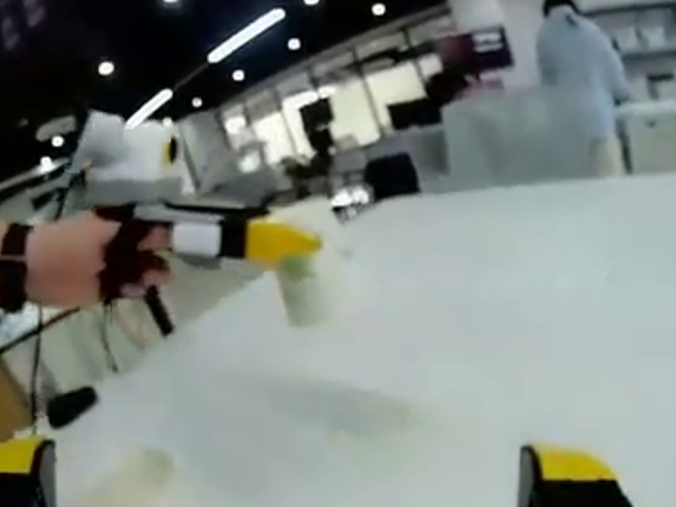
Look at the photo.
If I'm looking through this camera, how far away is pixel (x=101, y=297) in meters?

Roughly 0.290 m

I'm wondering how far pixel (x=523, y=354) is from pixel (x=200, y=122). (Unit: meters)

Roughly 5.443 m

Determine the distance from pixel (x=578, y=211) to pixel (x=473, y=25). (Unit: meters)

Roughly 4.651 m

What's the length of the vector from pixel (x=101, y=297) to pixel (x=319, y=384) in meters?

Roughly 0.255 m

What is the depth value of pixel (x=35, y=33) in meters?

Roughly 0.494 m

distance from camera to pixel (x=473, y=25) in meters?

Roughly 4.251 m

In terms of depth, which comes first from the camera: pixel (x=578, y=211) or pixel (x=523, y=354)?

Pixel (x=523, y=354)

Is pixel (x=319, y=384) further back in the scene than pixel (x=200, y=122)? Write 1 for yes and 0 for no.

0

